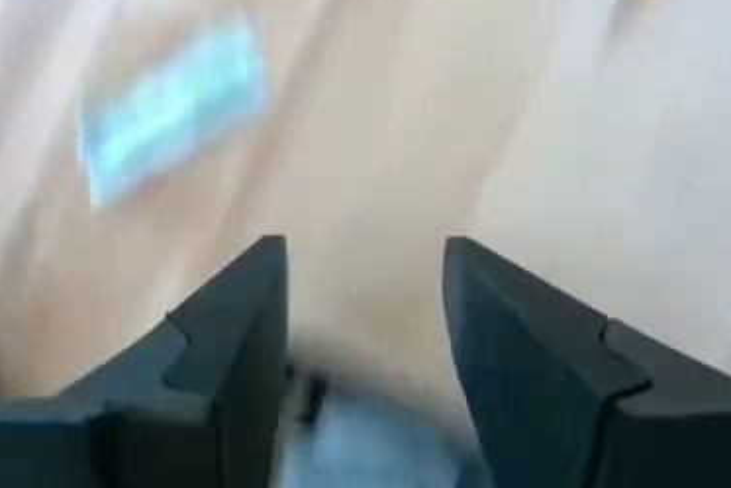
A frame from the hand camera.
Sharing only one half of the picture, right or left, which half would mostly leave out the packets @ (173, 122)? right
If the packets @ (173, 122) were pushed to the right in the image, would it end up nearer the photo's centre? yes
